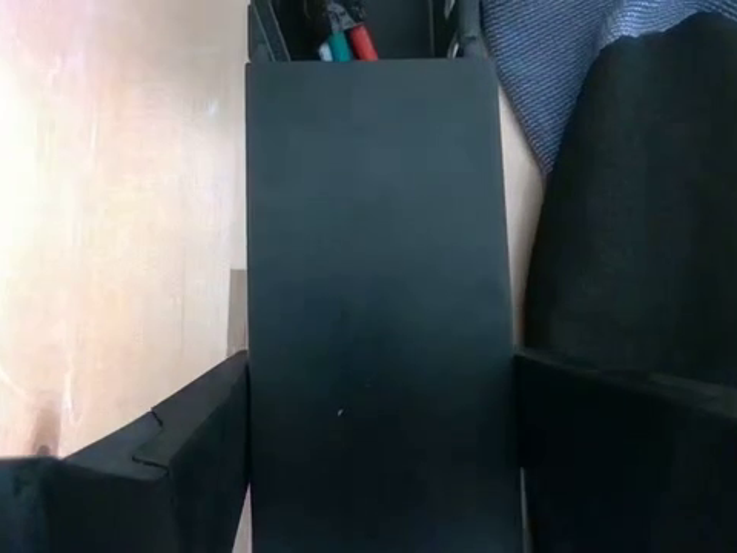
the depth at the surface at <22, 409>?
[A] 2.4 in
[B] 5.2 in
B
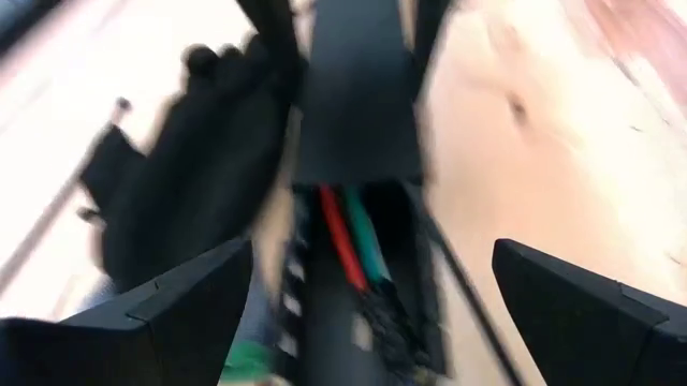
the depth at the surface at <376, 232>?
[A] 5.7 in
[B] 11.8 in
A
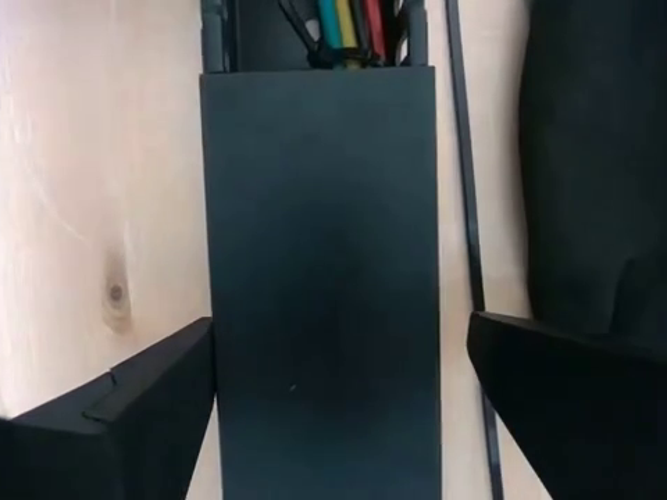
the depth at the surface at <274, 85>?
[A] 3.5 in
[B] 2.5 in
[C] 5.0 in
A
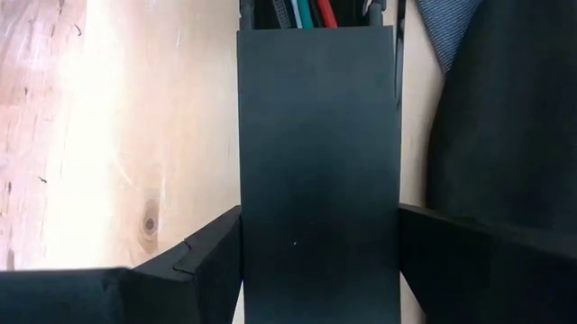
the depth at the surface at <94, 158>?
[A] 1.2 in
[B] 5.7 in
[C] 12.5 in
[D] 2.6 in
B
